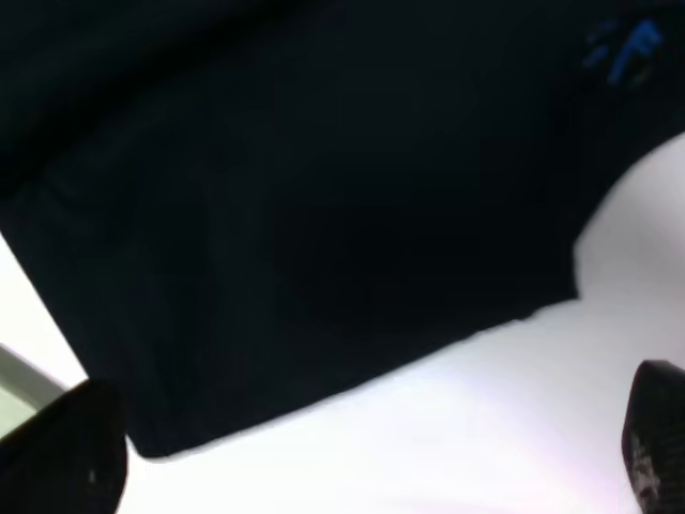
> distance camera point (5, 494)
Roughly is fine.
86 mm.
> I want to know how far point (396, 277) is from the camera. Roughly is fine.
261 mm.
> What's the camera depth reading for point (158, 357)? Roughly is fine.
250 mm.
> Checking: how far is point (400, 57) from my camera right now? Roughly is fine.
249 mm.
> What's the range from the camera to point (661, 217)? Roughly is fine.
280 mm.
